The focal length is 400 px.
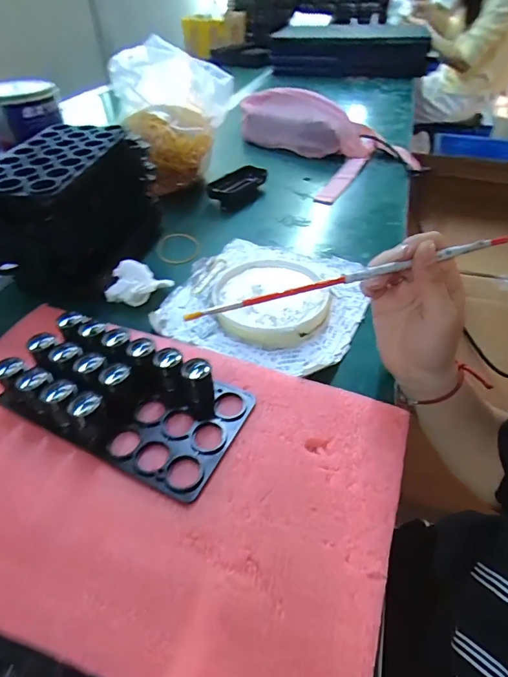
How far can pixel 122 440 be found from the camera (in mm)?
299

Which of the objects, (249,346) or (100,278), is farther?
(100,278)

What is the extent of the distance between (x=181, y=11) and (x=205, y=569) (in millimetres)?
2473

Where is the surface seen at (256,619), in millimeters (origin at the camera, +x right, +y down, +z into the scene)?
(1, 153, 215)

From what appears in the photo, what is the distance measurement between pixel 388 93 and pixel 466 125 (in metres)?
1.10

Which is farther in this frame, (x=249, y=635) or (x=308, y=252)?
(x=308, y=252)

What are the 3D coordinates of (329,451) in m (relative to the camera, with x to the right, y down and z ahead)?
(0.055, 0.082, 0.288)

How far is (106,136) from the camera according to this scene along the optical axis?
437 mm

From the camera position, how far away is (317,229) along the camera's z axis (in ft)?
1.77

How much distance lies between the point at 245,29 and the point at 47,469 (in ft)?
6.56

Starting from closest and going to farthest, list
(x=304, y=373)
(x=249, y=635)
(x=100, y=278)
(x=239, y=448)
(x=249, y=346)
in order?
(x=249, y=635)
(x=239, y=448)
(x=304, y=373)
(x=249, y=346)
(x=100, y=278)

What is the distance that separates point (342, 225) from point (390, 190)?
14.7cm

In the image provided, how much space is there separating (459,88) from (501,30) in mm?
216

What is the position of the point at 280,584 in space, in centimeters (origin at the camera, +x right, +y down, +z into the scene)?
(1.5, 14.1, 22.7)

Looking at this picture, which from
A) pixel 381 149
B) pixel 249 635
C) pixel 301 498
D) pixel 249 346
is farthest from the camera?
pixel 381 149

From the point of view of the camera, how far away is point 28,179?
13.92 inches

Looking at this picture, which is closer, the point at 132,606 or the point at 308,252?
the point at 132,606

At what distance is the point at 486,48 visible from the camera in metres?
1.36

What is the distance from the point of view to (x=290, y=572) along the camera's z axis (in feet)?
0.76

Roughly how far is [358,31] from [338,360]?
127.3 centimetres

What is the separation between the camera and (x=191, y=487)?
0.889 feet

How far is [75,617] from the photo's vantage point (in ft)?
0.71

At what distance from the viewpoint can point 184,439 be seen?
0.29m
